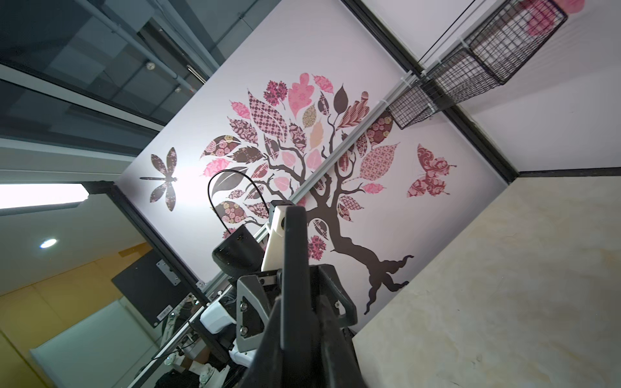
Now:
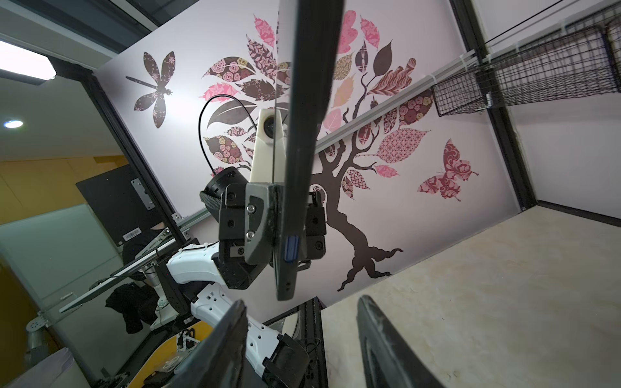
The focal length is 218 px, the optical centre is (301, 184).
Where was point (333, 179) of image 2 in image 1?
[329, 209]
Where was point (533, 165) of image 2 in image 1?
[500, 144]
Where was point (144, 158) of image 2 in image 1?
[164, 240]
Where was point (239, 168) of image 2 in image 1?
[245, 224]
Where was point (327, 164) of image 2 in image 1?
[319, 198]
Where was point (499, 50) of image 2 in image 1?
[430, 64]
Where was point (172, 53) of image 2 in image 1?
[172, 149]
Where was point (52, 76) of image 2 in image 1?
[86, 196]
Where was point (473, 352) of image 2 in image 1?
[489, 332]
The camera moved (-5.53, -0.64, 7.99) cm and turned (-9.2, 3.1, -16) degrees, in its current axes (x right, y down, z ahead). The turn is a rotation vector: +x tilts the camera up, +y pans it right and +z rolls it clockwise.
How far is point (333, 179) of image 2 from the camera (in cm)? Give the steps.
Same point in image 1: (329, 209)
Lens distortion: small
With the camera's turn undone = (329, 209) rotated by (9.2, -3.1, 16) degrees = (314, 179)
Shift in x = 314 - 333 = -19 px
Pixels from centre = 314 - 301 = 13 px
Depth = (focal length · move right - pixels from centre · move ahead) / shift = (218 · (-5.53) - 13 · 7.99) / (-19) = (-1205.54 - 103.87) / (-19) = -1309.41 / (-19) = 68.9 cm
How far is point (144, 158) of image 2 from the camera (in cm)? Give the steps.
Same point in image 1: (164, 240)
Lens distortion: small
With the camera's turn undone = (164, 240) rotated by (9.2, -3.1, 16) degrees = (144, 164)
Shift in y = 164 - 158 = 6 px, too small to triangulate
Depth by eye ≈ 69.3 cm
